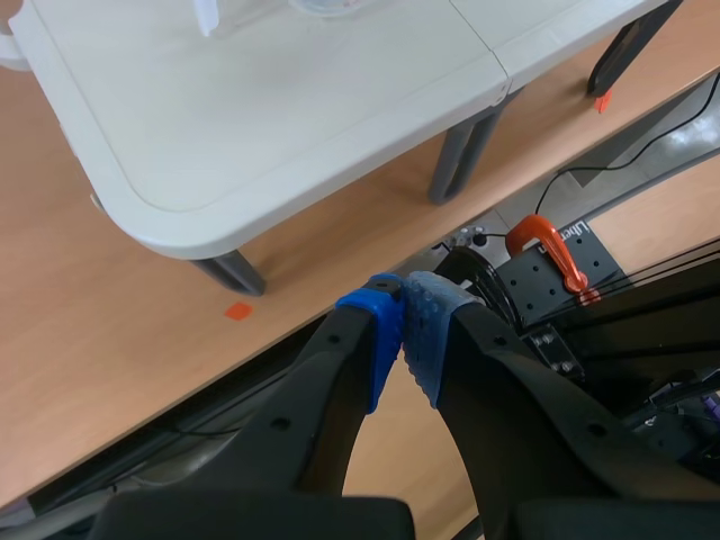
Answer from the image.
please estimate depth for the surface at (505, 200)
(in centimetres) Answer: In this image, the depth of the surface at (505, 200) is roughly 53.2 cm.
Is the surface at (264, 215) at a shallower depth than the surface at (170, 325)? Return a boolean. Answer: true
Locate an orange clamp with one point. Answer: (546, 241)
